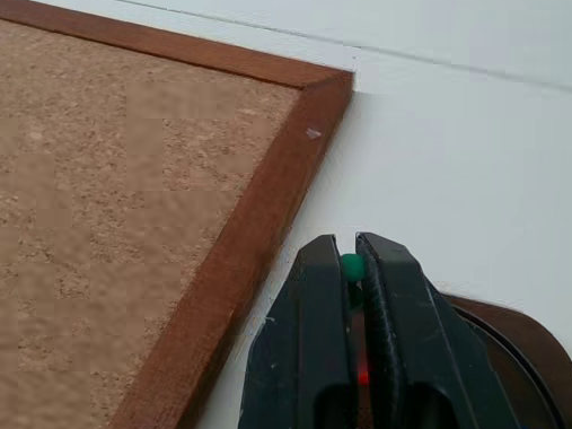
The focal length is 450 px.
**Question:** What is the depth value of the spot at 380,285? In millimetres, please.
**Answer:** 75 mm.

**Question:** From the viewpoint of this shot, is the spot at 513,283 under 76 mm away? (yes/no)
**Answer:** No.

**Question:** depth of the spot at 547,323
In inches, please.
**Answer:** 5.5 in.

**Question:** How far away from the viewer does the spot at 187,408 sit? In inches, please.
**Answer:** 4.9 in.

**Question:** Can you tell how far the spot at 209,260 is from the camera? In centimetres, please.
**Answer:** 15.1 cm.

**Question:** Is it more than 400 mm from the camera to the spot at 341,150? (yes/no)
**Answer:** No.

